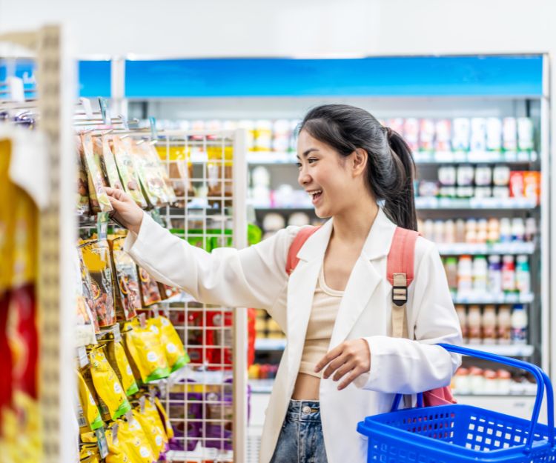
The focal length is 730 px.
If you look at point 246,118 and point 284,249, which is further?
point 246,118

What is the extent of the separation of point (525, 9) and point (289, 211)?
2.16 m

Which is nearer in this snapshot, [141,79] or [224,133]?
[224,133]

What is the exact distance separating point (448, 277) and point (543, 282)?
0.65 meters

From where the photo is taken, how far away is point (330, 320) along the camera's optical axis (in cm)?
208

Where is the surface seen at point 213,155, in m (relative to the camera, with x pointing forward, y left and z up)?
(3.14, 0.28, 0.33)

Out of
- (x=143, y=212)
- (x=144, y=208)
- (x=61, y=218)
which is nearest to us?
(x=61, y=218)

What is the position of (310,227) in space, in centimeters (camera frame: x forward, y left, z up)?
(234, -11, 1)

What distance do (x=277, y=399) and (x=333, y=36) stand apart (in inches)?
135

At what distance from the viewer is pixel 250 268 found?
90.4 inches

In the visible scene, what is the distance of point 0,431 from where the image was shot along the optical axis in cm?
89

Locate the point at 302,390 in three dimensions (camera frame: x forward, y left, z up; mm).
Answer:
(2062, -70, -450)

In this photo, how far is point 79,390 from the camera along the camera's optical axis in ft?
6.38

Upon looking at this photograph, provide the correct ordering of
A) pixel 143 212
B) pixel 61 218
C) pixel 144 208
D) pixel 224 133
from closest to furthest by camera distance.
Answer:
pixel 61 218, pixel 143 212, pixel 144 208, pixel 224 133

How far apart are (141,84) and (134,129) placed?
2.37m

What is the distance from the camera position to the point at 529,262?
17.3 ft

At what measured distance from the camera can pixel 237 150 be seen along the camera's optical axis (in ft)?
10.0

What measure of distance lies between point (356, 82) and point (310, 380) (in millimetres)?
3305

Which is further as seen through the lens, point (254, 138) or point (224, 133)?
point (254, 138)

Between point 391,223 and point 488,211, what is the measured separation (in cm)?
353

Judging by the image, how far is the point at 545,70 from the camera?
15.9 ft

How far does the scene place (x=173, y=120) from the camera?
221 inches

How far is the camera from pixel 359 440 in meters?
1.97
